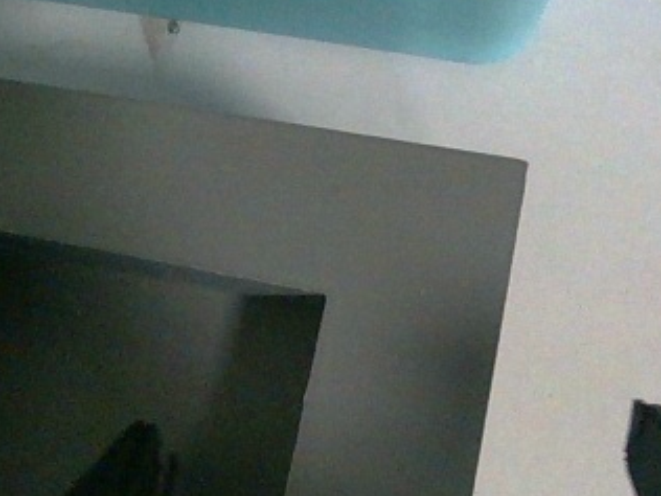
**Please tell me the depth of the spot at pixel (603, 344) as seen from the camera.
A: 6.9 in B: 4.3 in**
A

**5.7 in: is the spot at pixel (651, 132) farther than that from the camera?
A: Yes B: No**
A

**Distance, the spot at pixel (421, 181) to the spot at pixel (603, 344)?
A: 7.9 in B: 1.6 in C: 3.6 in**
C

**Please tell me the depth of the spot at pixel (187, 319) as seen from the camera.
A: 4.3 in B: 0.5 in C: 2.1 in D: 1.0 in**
A

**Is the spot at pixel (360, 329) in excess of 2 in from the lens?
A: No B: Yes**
B

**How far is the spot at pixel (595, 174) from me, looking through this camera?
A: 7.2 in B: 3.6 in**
A

